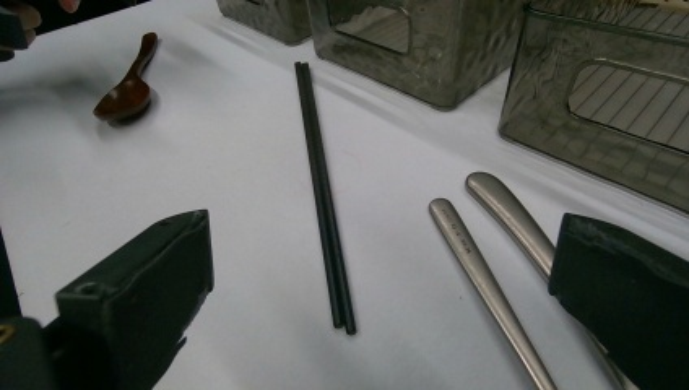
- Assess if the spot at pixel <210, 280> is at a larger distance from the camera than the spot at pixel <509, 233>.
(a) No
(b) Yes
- a
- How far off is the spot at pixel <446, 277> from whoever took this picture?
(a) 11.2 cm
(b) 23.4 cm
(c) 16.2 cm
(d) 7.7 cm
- c
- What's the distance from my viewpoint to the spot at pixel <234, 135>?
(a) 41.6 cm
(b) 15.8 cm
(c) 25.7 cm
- c
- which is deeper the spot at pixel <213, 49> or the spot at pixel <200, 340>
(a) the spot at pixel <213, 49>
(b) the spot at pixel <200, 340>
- a
